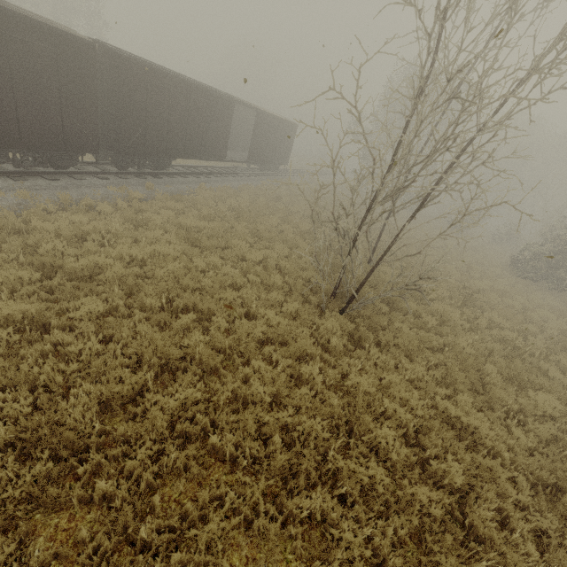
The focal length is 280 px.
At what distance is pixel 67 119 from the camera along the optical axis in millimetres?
10148

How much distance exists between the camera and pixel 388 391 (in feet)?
21.2

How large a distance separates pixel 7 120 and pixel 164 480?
11.4 meters

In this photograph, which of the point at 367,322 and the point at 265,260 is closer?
the point at 367,322

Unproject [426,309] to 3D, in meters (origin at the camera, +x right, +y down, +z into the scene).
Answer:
(5.32, 0.97, 10.54)

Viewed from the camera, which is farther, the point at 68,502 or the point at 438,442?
the point at 438,442

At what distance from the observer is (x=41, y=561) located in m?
2.89

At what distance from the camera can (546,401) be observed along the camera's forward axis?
270 inches

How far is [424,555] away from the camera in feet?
13.3

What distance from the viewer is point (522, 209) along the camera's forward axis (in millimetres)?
34625

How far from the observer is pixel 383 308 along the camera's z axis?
9.61 metres

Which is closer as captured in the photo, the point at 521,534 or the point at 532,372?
the point at 521,534

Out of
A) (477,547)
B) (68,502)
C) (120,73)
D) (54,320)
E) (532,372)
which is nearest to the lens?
(68,502)

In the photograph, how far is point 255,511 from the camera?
3963mm

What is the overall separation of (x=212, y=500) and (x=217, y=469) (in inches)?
18.1

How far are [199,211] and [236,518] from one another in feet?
41.9

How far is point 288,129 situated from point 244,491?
27.0m

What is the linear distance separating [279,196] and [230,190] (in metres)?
3.67

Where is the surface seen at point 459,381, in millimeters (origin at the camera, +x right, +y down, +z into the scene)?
(4519, 2516, 7285)

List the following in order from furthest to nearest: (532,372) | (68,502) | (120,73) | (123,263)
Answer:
(120,73) → (532,372) → (123,263) → (68,502)

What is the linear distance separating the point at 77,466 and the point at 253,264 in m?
6.72

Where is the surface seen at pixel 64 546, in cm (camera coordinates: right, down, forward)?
(-228, 273, 295)
